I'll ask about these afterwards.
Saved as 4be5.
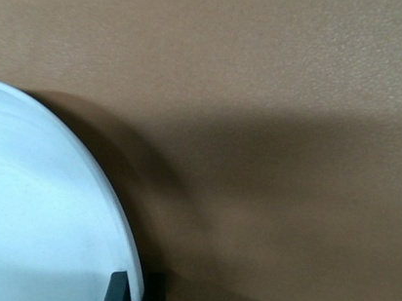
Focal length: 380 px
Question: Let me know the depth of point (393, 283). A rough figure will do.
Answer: 14 cm

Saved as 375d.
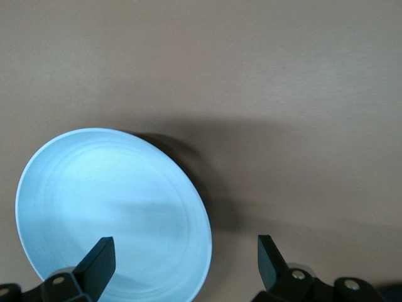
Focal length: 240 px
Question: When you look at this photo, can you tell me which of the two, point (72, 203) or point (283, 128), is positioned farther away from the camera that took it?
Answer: point (72, 203)

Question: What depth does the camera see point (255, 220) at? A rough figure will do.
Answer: 22 cm

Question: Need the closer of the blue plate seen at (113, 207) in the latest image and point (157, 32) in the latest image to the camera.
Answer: point (157, 32) in the latest image

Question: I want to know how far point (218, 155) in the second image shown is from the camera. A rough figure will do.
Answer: 22 cm

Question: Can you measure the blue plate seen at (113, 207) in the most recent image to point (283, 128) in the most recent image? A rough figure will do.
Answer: 19 cm

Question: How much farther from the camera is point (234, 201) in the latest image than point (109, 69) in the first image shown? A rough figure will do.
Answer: 6 cm

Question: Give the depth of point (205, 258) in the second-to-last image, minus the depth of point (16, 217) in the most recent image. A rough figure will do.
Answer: -9 cm

